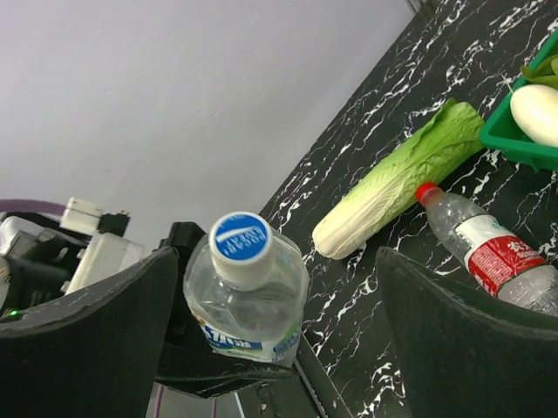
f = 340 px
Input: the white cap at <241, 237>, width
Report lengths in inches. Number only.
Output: 1.1
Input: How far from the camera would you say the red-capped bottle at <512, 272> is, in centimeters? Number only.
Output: 32.4
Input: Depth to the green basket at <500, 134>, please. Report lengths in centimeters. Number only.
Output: 41.9
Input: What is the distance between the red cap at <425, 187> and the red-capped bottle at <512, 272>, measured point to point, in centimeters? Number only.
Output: 17.0
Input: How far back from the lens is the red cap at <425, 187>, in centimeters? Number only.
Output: 46.5
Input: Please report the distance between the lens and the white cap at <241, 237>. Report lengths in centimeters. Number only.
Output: 15.8
